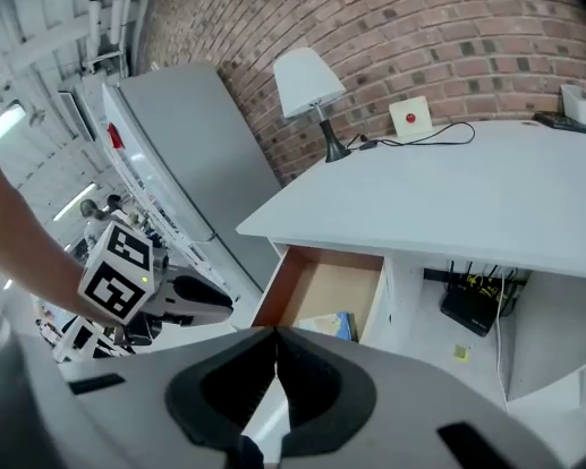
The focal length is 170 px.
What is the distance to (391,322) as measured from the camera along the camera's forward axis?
1.197 ft

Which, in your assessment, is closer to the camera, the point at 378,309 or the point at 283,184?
the point at 378,309

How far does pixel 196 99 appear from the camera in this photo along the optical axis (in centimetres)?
63.4

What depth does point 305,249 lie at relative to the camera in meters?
0.51

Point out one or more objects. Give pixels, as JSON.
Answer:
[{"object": "black box", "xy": [470, 305]}]

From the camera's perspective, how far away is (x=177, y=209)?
0.70m

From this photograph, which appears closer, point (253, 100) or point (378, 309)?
point (378, 309)

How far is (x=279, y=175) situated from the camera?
3.472 feet

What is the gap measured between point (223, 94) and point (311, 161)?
0.59m

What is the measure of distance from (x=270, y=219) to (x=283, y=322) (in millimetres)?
317

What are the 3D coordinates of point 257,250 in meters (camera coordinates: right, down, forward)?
(-0.189, 0.088, 0.907)

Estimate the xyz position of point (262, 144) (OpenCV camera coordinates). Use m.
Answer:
(-0.176, -0.540, 0.960)

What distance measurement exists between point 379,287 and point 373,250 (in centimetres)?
7.9

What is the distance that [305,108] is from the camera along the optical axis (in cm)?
48.0

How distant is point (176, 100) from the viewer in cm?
56.8

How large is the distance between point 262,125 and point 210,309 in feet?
3.20

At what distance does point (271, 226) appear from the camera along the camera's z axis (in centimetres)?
35.2

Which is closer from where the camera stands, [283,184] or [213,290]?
[213,290]
